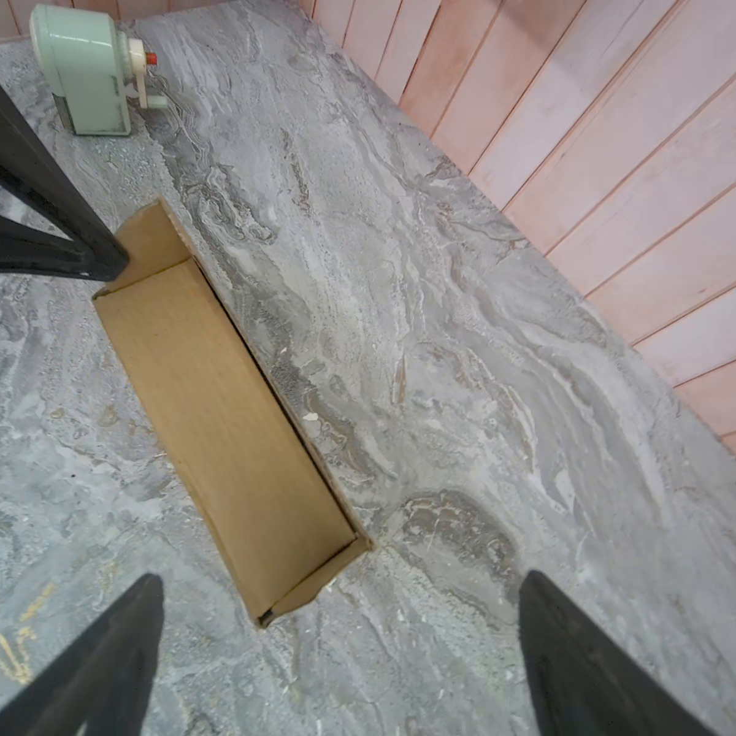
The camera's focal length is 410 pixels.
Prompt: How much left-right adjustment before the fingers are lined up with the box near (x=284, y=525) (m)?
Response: Left 0.021 m.

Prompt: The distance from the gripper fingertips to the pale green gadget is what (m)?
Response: 0.440 m.

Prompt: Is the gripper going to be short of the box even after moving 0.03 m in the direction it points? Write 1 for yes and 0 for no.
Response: 1

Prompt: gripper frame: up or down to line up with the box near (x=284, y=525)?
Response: Down.

